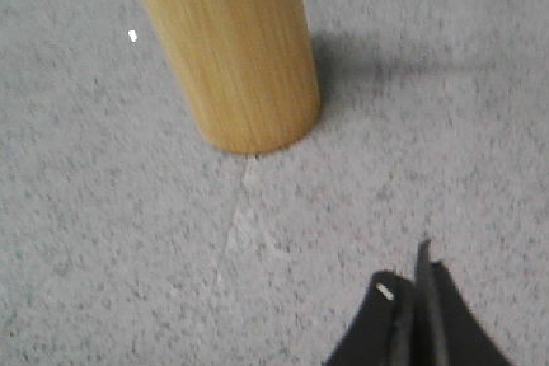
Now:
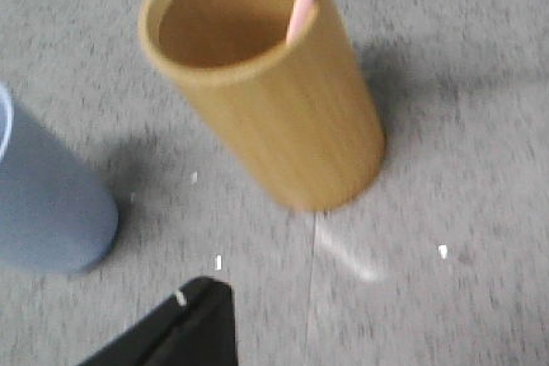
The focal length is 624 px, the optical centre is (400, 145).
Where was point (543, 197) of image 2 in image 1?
[456, 154]
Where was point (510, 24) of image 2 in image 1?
[442, 30]
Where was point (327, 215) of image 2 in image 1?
[258, 157]
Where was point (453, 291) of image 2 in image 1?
[367, 221]
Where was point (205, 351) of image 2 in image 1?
on the gripper
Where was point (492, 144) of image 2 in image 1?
[417, 113]
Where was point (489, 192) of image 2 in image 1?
[410, 148]
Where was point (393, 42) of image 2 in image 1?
[338, 35]
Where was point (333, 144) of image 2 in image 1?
[276, 72]
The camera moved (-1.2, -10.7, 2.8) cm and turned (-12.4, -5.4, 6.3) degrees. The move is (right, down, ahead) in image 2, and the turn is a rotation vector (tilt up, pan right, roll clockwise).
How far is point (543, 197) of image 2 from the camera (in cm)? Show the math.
In image 1: (456, 154)
Lens distortion: small
With the camera's turn undone = (456, 154) rotated by (12.4, 5.4, -6.3) degrees = (511, 7)
Shift in y = 7 - 197 = -190 px
Pixels from centre = 7 - 145 = -138 px
Depth = (focal length * move down - pixels from centre * move ahead) / shift = (624 * (-10.7) - (-138) * 2.8) / (-190) = (-6676.8 - (-386.4)) / (-190) = -6290.4 / (-190) = 33.1 cm
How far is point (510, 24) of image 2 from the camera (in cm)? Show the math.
In image 1: (442, 30)
Lens distortion: small
With the camera's turn undone = (442, 30) rotated by (12.4, 5.4, -6.3) degrees = (485, -127)
Shift in y = -127 - 24 = -151 px
Pixels from centre = -127 - 145 = -272 px
Depth = (focal length * move down - pixels from centre * move ahead) / shift = (624 * (-10.7) - (-272) * 2.8) / (-151) = (-6676.8 - (-761.6)) / (-151) = -5915.2 / (-151) = 39.2 cm
